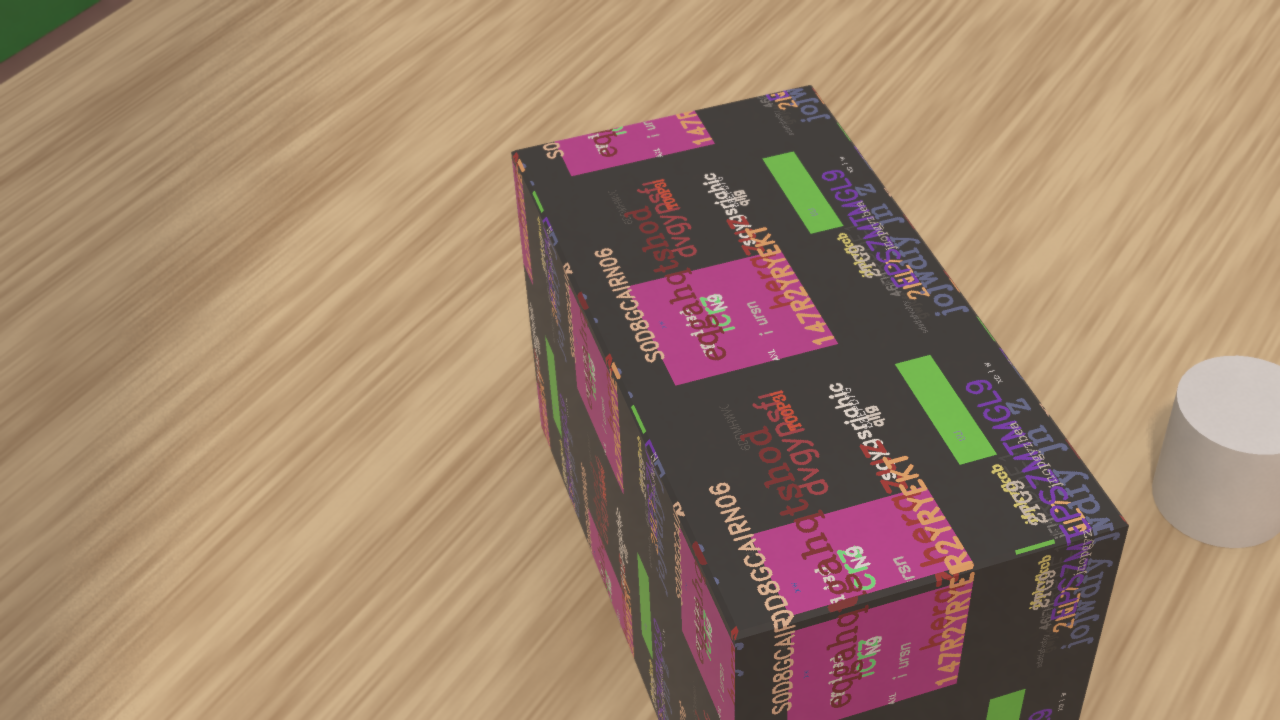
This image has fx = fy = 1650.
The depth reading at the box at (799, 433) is 26 centimetres.
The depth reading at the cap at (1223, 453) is 32 centimetres.
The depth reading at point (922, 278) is 28 centimetres.
